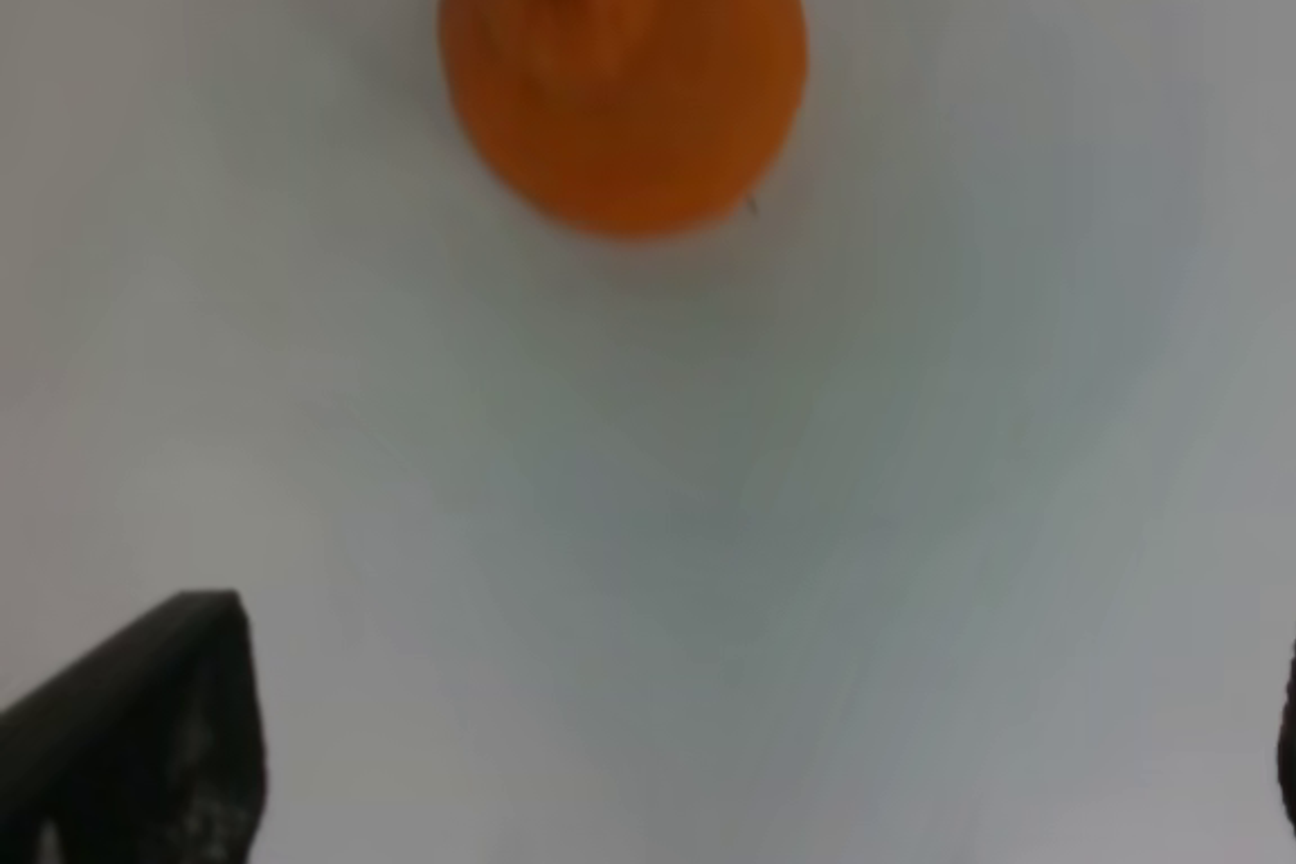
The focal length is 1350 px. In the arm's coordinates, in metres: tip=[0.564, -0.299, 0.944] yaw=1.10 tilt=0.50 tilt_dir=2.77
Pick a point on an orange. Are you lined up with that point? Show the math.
Orange: pixel (622, 16)
Going straight down, the gripper lands at: (782, 560)
Gap right in the picture ≈ -0.029 m
Gap up in the picture ≈ 0.108 m
Picture right, in the arm's axes = (cos(yaw), sin(yaw)) = (cos(1.10), sin(1.10)) = (0.454, 0.891)
Picture up, in the arm's axes = (-sin(yaw), cos(yaw)) = (-0.891, 0.454)
Move = gap right × picture right + gap up × picture up = -0.029 × (0.454, 0.891) + 0.108 × (-0.891, 0.454) = (-0.109, 0.023) m
New position = tip + move = (0.564, -0.299) + (-0.109, 0.023) = (0.455, -0.276) m
Length of the move = √((-0.109)² + 0.023²) = 0.111 m
Lined up (within 0.02 m)? 0.111 ≥ 0.02, so no
